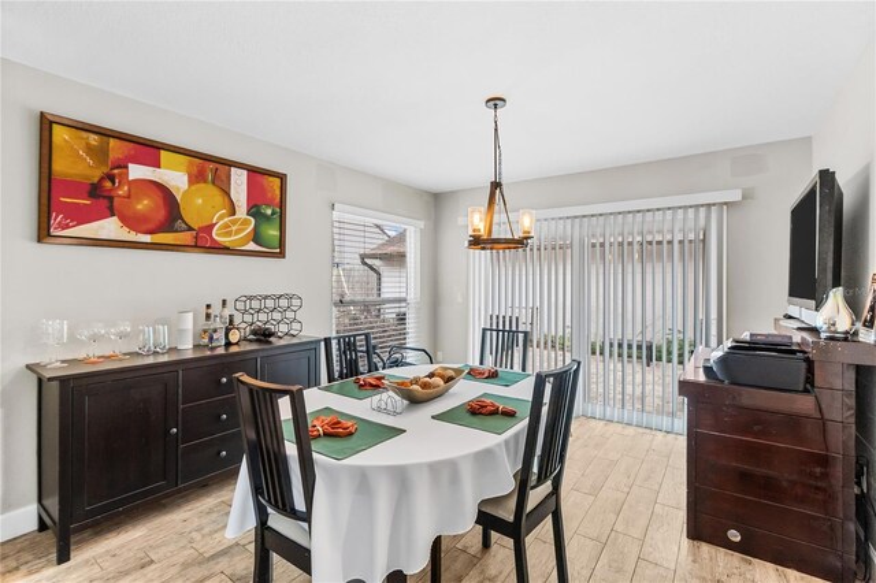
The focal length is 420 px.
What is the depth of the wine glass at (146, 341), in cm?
257.0
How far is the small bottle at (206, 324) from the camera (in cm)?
297.2
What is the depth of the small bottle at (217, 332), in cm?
295.6
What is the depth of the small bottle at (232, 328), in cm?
298.0
